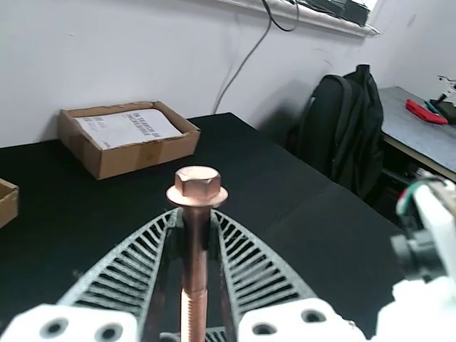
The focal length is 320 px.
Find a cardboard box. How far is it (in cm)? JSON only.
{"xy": [103, 163], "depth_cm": 45.9}
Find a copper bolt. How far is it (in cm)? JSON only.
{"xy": [197, 192], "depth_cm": 11.9}
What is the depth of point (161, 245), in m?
0.103
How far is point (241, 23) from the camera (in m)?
0.707
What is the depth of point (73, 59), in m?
0.477
